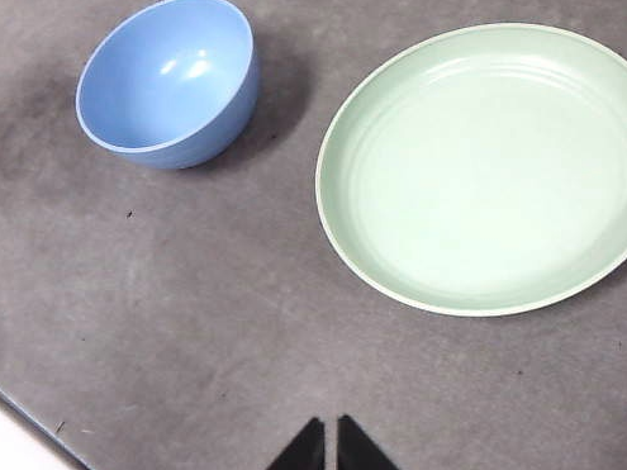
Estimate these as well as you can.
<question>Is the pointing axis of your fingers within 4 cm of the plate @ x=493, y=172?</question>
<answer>no</answer>
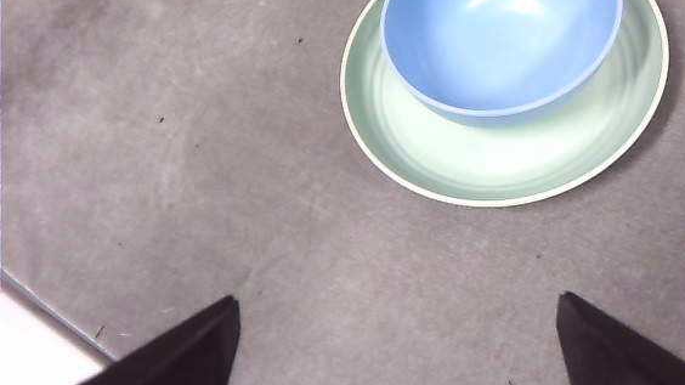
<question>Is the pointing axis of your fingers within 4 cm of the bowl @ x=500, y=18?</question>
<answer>no</answer>
